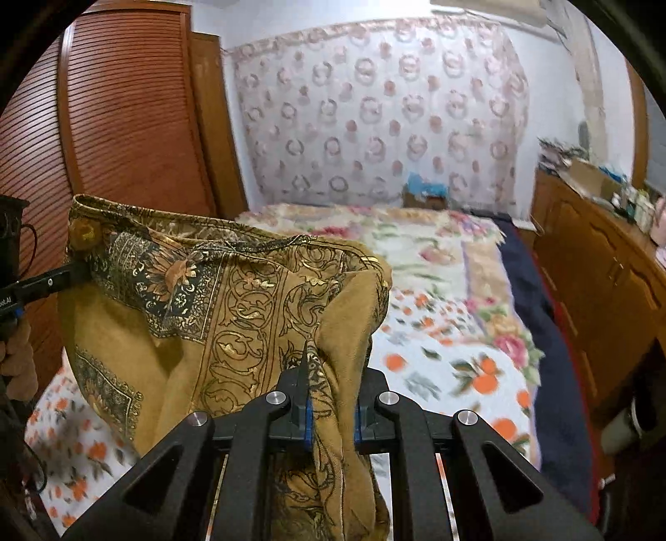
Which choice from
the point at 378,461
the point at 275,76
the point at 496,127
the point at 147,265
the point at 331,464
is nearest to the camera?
the point at 331,464

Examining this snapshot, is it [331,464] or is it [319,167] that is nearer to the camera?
[331,464]

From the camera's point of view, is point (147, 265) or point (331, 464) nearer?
point (331, 464)

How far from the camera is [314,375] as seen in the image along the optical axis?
0.305 feet

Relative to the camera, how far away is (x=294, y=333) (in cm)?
14.2

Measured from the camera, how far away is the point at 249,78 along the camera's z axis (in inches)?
58.51

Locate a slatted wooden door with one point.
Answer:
(104, 124)

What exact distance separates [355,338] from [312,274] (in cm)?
6.8

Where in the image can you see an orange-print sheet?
(450, 366)

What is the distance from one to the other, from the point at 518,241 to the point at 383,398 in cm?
121.9

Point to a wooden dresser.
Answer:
(603, 271)

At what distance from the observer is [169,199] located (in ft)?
3.089

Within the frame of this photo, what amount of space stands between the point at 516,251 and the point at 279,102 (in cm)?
185.2

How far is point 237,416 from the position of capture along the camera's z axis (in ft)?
0.241

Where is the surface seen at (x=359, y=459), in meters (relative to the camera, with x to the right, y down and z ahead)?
(0.009, 0.056, 0.069)

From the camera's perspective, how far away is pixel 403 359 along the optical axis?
282 mm

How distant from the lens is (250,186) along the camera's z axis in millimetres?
2070

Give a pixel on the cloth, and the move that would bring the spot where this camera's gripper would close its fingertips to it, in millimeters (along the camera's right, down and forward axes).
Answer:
[233,316], offset (-59, -18, 16)

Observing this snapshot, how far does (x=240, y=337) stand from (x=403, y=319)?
1.340ft

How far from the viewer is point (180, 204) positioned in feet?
3.324

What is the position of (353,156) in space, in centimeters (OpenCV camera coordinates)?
(16.2, -93.7, 173.0)
